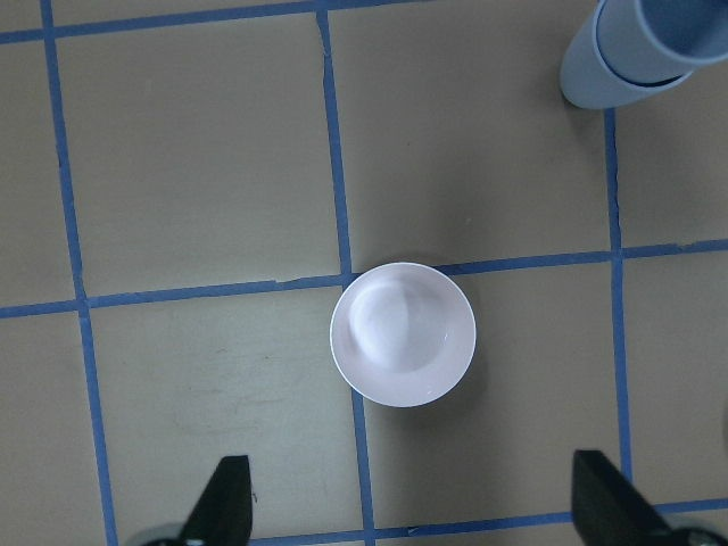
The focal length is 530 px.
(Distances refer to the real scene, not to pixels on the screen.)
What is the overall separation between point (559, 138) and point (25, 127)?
457 mm

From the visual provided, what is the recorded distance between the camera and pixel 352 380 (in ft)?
1.434

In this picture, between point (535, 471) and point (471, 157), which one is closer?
point (471, 157)

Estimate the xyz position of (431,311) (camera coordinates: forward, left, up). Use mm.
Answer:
(464, -51, -35)

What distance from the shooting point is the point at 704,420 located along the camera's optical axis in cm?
48.6

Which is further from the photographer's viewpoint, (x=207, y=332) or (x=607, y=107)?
(x=207, y=332)

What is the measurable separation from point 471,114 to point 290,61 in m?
0.159

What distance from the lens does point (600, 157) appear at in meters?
0.456

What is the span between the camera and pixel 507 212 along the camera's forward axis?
46.3 cm

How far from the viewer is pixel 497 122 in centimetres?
45.3

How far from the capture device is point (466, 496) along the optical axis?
49.5 centimetres

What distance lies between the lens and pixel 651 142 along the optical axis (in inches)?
17.86

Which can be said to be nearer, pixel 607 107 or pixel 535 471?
pixel 607 107

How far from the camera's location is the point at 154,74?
0.449 meters

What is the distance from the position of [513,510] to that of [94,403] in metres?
0.398

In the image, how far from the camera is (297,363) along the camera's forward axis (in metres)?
0.479

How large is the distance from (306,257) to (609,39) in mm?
282

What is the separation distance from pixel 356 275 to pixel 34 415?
0.324 meters

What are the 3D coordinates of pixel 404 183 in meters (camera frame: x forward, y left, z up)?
(0.461, -0.027, 0.076)

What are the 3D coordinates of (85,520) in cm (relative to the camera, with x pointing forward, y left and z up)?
(49.9, 27.1, -23.5)

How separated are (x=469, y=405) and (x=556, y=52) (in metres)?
0.315
